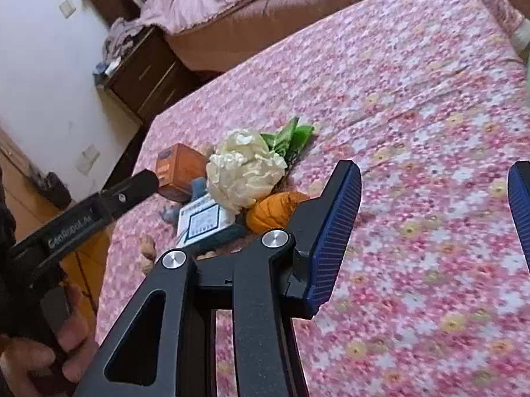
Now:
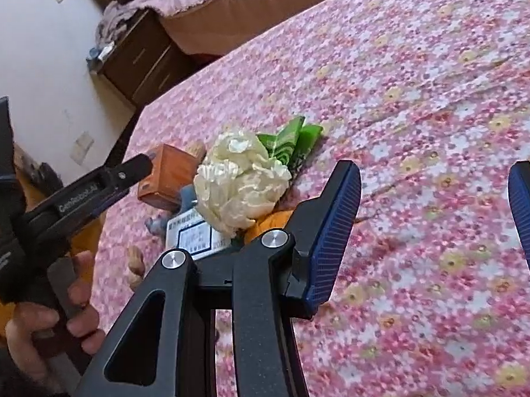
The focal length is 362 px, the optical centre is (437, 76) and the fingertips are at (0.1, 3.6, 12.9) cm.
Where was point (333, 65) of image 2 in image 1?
[325, 76]
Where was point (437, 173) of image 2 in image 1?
[402, 160]
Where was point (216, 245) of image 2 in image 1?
[222, 224]
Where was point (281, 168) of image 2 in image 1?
[279, 159]
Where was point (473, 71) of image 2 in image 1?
[437, 79]
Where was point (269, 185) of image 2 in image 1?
[268, 171]
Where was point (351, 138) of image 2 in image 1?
[336, 135]
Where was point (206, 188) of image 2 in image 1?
[217, 172]
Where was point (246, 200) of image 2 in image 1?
[249, 182]
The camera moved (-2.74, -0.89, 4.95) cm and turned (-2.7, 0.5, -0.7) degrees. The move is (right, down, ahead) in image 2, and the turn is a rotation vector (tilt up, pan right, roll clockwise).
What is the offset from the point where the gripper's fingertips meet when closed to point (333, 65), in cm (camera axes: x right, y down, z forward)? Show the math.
Same point in image 1: (325, 76)
Lens distortion: too large to triangulate
Depth by eye ~ 31.8 cm
Right of the camera ~ -9.4 cm
Down from the camera ~ -1.0 cm
From the fingertips = (right, down, depth) - fingertips = (-9.4, -1.0, 31.8) - (0.1, 3.6, 12.9) = (-9.5, -4.6, 18.9) cm
Is that point where the fingertips would close? no
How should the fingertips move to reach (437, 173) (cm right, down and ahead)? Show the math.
Same point in image 1: (402, 160)
Lens distortion: small
With the camera's turn undone = (402, 160) rotated by (2.7, -0.5, 0.7) degrees = (398, 142)
Parallax in x = 398 - 437 = -39 px
Pixels from centre = 398 - 437 = -39 px
Depth = (focal length * move right - pixels from centre * move ahead) / parallax = (362 * (-2.74) - (-39) * 4.95) / (-39) = (-991.88 - (-193.05)) / (-39) = -798.83 / (-39) = 20.5 cm
Right of the camera ~ 0.0 cm
Down from the camera ~ 5.7 cm
From the fingertips = (right, down, depth) - fingertips = (0.0, 5.7, 20.5) - (0.1, 3.6, 12.9) = (-0.1, 2.1, 7.6) cm
Is that point where the fingertips would close? no
